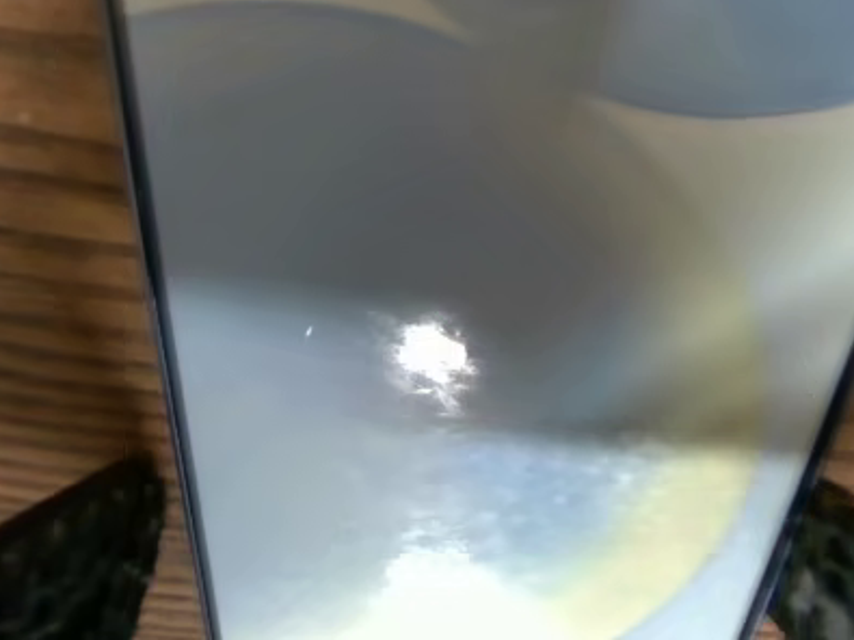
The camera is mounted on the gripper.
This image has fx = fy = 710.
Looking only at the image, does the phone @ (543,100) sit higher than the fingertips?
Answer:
Yes
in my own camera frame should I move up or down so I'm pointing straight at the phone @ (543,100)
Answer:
Up
